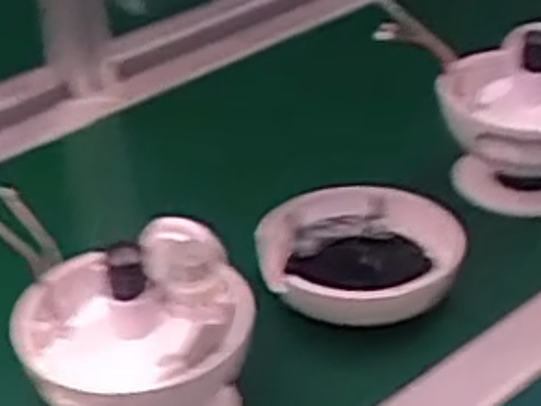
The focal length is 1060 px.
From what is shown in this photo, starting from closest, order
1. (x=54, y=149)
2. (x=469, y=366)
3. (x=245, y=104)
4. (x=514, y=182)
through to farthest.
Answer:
(x=469, y=366) < (x=514, y=182) < (x=54, y=149) < (x=245, y=104)

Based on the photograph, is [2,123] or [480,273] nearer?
[480,273]

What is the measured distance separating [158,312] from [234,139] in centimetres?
62.0

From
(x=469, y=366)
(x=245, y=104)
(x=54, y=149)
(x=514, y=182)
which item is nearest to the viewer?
(x=469, y=366)

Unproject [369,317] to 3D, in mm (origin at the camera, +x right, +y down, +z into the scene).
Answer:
(58, 68, 636)

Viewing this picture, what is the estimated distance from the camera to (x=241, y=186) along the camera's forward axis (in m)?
1.227

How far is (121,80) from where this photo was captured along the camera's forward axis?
100.7 centimetres

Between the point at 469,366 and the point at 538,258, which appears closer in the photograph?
the point at 469,366

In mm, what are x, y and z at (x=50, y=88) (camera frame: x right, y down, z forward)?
(-211, -111, 1012)

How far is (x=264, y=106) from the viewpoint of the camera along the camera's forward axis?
3.815 feet

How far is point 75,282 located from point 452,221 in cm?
24.9

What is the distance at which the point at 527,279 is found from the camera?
753mm

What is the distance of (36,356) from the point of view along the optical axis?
0.544 metres

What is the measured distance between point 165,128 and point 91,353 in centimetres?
51.6

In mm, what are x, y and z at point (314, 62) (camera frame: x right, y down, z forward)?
(49, -158, 1206)

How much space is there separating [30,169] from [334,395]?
382 mm

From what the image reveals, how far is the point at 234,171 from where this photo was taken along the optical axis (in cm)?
119.1

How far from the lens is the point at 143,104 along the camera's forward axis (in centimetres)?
98.2

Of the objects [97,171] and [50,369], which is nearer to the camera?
[50,369]

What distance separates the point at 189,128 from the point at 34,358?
560 millimetres

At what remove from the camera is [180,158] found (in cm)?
110.5

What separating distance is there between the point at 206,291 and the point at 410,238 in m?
0.207

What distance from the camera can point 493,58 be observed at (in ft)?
2.712
